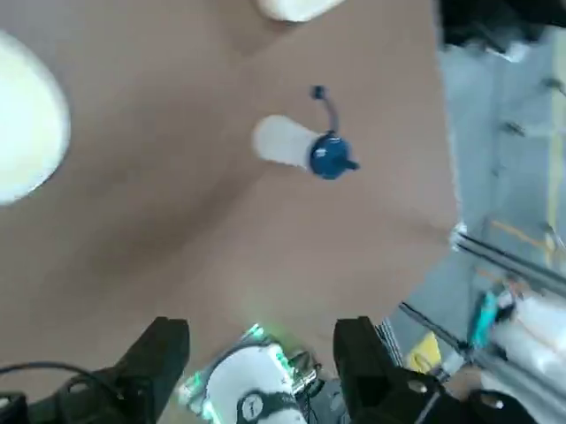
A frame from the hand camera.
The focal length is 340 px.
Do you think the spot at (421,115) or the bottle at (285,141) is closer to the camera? The bottle at (285,141).
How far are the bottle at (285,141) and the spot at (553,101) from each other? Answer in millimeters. 2740 millimeters.
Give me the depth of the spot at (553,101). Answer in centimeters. 234.6 centimeters.
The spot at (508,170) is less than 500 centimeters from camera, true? Yes.
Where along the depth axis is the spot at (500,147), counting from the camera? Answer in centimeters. 223.7 centimeters.
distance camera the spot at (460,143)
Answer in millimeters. 2014 millimeters.
